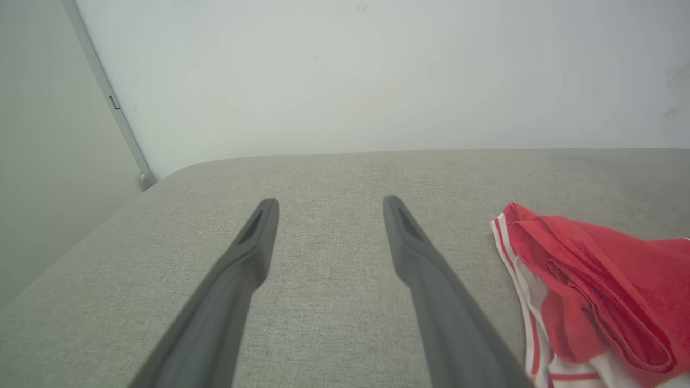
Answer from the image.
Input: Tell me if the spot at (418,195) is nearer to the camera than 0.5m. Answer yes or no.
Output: Yes
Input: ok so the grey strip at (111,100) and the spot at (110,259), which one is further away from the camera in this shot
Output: In this photo, of the grey strip at (111,100) and the spot at (110,259), the more distant one is the grey strip at (111,100).
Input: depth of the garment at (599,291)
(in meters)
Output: From the viewpoint of this photo, the garment at (599,291) is 0.16m away.
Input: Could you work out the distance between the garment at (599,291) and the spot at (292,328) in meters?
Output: Straight-line distance, the garment at (599,291) to the spot at (292,328): 0.22m.
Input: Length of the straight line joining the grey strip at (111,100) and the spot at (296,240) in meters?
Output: Taking depth into account, the grey strip at (111,100) and the spot at (296,240) are 0.75m apart.
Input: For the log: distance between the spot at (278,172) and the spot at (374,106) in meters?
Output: The spot at (278,172) and the spot at (374,106) sit about 0.32m from each other.
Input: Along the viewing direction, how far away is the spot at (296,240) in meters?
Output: From the lens, the spot at (296,240) is about 0.29m away.
